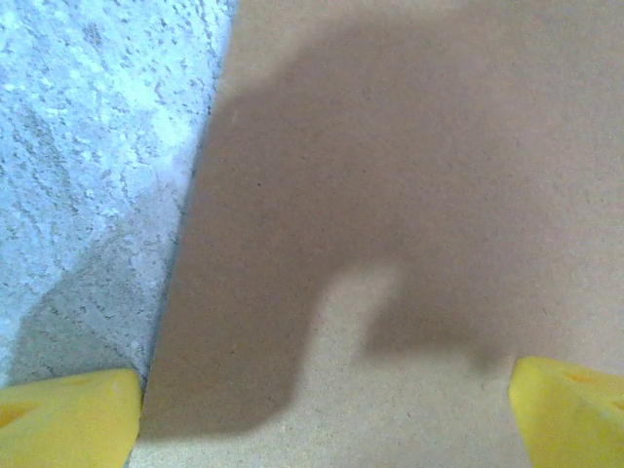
Prompt: What is the depth value of the surface at (191,89)? Use a full sentence.
Response: The surface at (191,89) has a depth from the camera of 8.1 centimeters.

Prompt: From where this photo was taken, how far away is the surface at (225,445)? Use a full sentence.
Response: In camera coordinates, the surface at (225,445) has a depth of 9.4 centimeters.

Prompt: distance between the surface at (187,165) and the surface at (117,345)? Reply in plain English.
Response: Straight-line distance, the surface at (187,165) to the surface at (117,345): 4.1 centimeters.

Prompt: how far away is the surface at (201,20) from the surface at (225,445)
Use a full sentence.
Response: Measured point to point, the surface at (225,445) and the surface at (201,20) are 9.8 centimeters apart.

Prompt: Measure the straight-line distance from the surface at (191,89) to the surface at (1,253). Use a full sentence.
Response: The actual distance between the surface at (191,89) and the surface at (1,253) is close to 4.7 centimeters.

